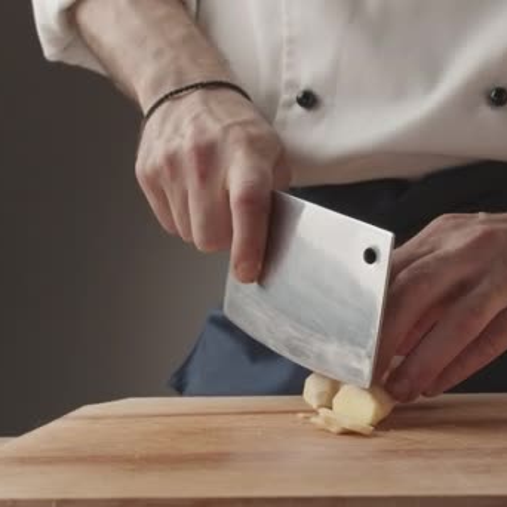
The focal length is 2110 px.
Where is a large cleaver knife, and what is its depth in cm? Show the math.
Position in the image: (317, 291)
Endpoints: (301, 199), (331, 377)
Size in the image = √((331 − 301)² + (377 − 199)²) = 181 px
True size ≈ 11.1 cm
Distance = focal length × true size / size in the image = 2110 × 11.1 / 181 = 129.4 cm
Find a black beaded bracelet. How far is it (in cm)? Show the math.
Position in the image: (193, 89)
Endpoints: (143, 116), (239, 86)
Size in the image = √((239 − 143)² + (116 − 86)²) = 101 px
True size ≈ 6.7 cm
Distance = focal length × true size / size in the image = 2110 × 6.7 / 101 = 140.0 cm
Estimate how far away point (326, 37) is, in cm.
144.5
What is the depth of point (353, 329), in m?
1.27
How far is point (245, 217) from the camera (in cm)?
129.0
